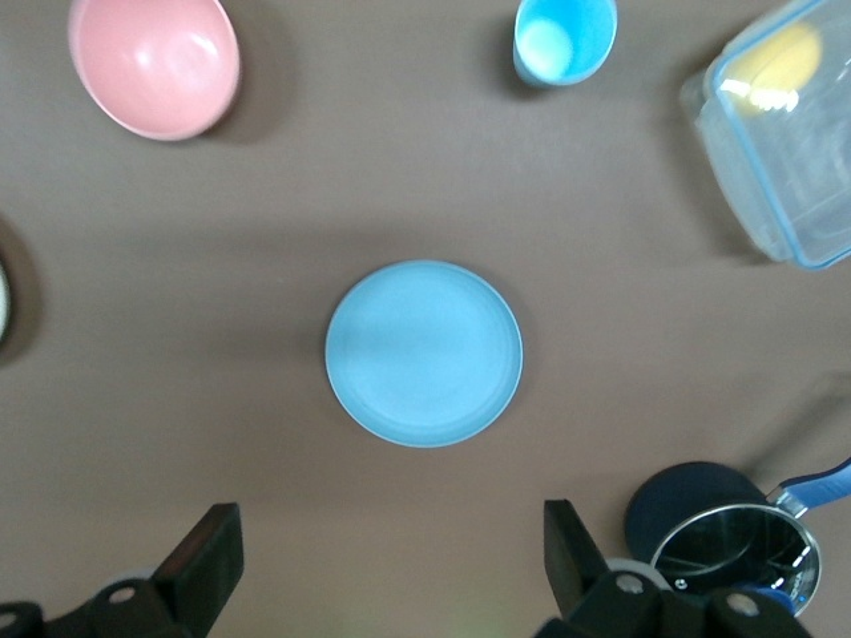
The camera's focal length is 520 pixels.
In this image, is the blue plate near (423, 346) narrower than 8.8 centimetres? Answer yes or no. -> no
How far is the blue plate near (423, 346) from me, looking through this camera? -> 54 centimetres
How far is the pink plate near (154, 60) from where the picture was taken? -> 46 centimetres
